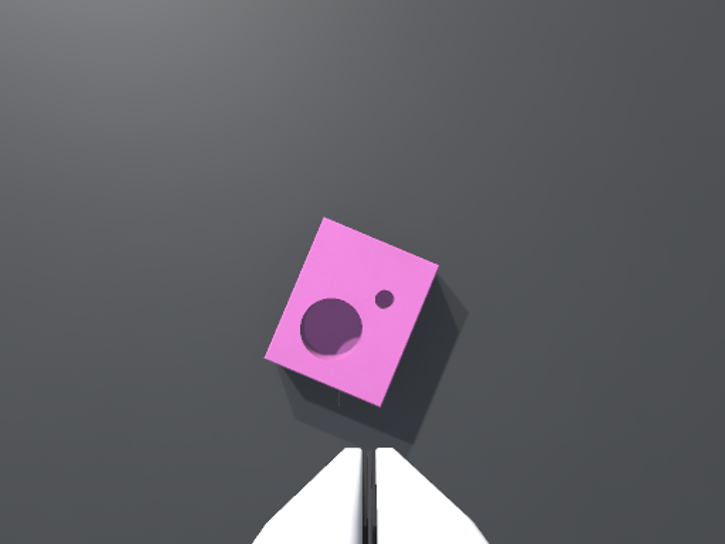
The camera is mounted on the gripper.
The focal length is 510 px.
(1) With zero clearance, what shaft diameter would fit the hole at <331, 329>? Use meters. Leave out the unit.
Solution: 0.025
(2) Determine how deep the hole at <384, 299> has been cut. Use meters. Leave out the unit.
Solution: 0.007
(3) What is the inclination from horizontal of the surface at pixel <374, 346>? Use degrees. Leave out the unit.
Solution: 0
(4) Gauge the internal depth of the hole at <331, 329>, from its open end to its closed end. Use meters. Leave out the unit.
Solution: 0.016
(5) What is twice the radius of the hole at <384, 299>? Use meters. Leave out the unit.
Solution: 0.008
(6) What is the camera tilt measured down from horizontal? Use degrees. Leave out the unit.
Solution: 89
